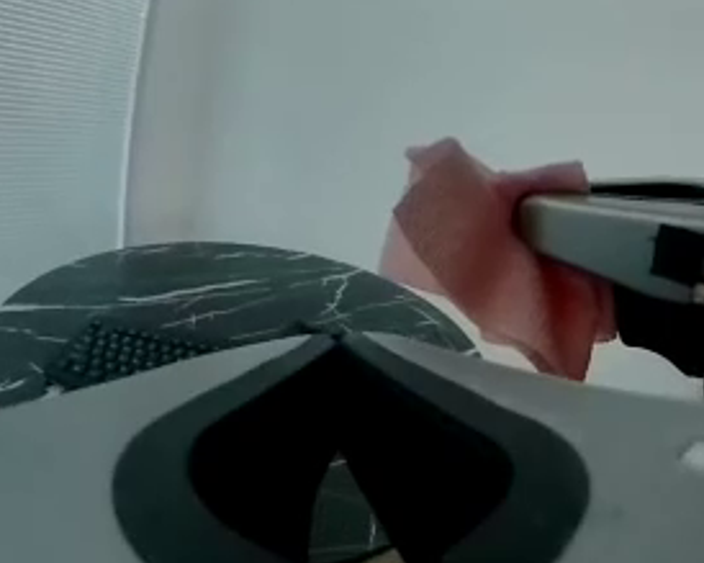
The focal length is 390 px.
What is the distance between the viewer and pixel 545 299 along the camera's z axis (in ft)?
0.579

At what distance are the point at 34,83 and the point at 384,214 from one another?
3.962 feet

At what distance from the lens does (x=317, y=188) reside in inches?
50.27

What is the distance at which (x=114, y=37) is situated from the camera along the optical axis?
1040 millimetres

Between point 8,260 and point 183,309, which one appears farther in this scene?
point 8,260

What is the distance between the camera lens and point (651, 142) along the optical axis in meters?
0.798

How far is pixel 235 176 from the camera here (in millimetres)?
1438

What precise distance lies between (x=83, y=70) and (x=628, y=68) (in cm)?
168.3

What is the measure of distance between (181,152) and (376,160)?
874 millimetres

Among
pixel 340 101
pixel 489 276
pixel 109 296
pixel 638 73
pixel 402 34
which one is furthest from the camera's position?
pixel 340 101

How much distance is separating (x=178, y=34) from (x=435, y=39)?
3.351ft

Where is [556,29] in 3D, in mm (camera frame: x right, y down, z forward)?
(562, -622, 803)

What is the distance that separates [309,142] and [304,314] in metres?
0.742

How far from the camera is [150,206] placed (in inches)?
57.49

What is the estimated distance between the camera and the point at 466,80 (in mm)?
954

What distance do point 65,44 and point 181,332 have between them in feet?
3.619

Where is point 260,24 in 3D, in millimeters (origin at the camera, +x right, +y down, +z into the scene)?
(-351, -936, 1196)

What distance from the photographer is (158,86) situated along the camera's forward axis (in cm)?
125.3

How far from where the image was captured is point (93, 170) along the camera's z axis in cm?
121.6

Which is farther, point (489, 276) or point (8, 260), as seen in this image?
point (8, 260)

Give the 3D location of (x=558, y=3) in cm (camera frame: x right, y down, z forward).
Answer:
(57.5, -68.9, 77.4)

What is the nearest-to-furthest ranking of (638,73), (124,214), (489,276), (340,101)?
(489,276)
(638,73)
(340,101)
(124,214)
